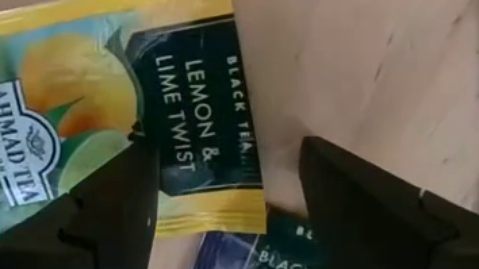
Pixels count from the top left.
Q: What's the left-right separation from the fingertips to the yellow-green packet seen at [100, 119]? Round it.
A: Left: 3 cm.
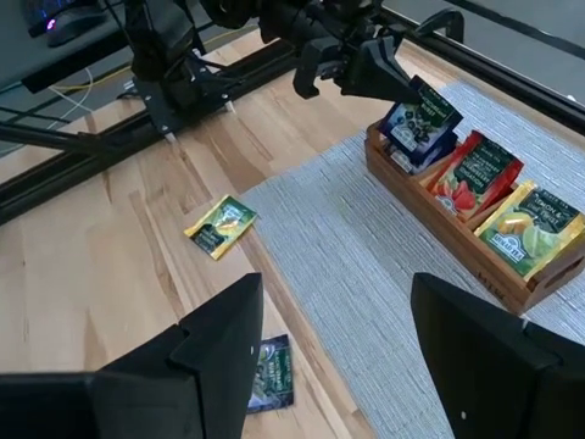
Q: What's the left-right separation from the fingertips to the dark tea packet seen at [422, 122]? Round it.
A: Right: 11 cm.
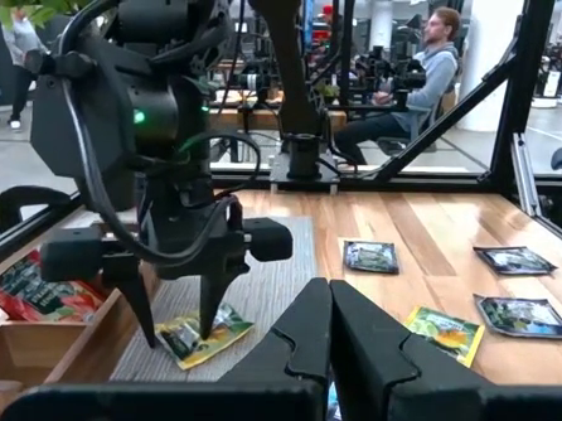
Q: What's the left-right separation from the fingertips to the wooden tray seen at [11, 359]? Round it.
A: Left: 22 cm.
